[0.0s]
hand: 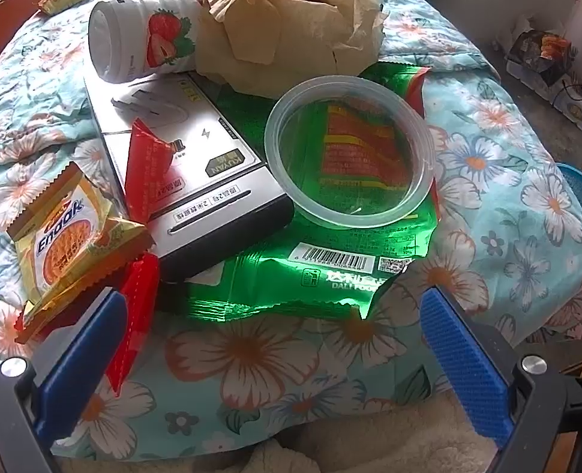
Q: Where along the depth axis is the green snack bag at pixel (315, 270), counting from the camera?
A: 6.7 in
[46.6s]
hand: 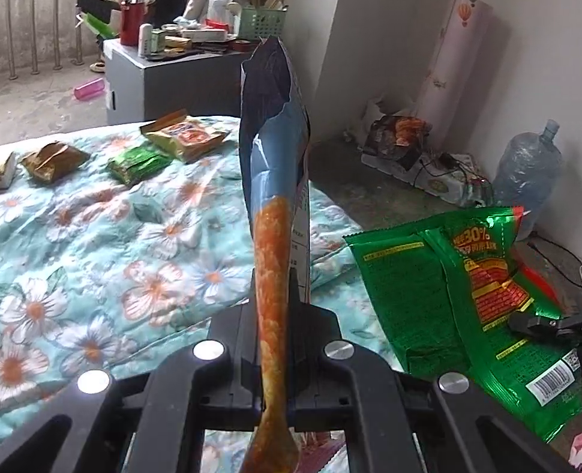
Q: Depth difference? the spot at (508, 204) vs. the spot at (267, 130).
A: 46.6 in
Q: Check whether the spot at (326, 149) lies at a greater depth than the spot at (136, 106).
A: yes
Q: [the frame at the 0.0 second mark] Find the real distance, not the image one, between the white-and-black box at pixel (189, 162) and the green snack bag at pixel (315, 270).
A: 3.6 in
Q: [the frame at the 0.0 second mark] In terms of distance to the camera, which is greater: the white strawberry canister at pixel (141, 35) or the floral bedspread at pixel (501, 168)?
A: the floral bedspread
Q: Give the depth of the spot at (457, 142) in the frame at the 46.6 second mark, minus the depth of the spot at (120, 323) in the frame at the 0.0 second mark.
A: 58.8 in
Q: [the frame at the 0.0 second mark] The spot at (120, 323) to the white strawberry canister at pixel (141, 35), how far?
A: 7.1 in
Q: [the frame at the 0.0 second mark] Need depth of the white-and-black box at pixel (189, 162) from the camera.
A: 7.8 in
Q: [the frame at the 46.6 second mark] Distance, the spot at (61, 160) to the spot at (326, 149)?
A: 49.8 in
